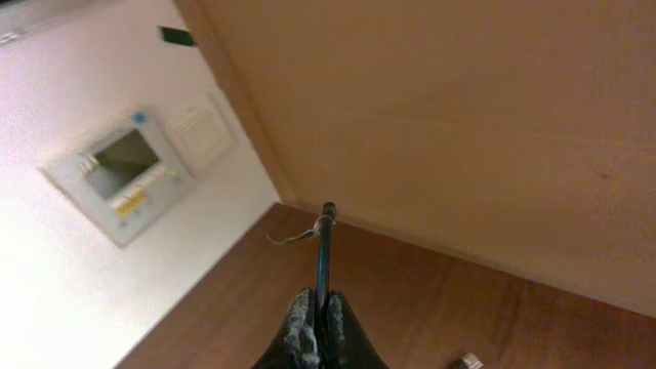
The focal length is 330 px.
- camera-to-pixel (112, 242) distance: 417 mm
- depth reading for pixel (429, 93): 317 mm
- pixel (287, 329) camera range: 68 mm
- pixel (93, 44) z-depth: 367 mm
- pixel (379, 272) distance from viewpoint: 442 mm
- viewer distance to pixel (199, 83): 466 mm
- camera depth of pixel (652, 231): 272 mm
